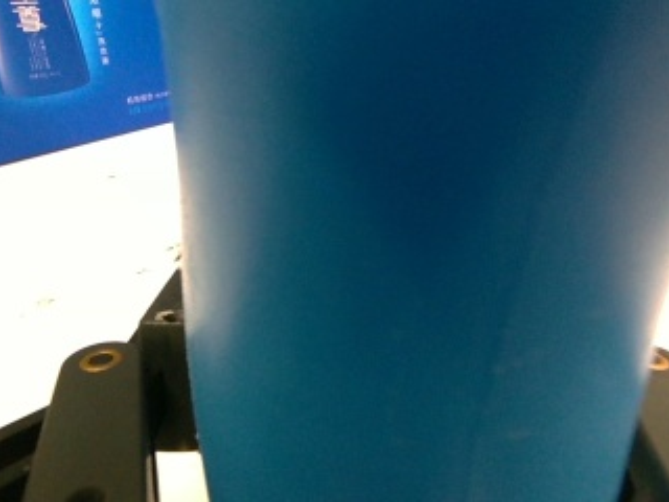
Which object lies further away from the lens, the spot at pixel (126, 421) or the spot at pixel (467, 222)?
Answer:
the spot at pixel (126, 421)
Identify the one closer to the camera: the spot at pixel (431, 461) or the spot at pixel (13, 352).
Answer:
the spot at pixel (431, 461)
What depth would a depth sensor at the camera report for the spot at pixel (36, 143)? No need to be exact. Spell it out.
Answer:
thirty-four centimetres
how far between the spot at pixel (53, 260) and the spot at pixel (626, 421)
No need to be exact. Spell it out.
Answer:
twenty-four centimetres
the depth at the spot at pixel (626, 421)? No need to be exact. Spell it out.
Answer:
six centimetres
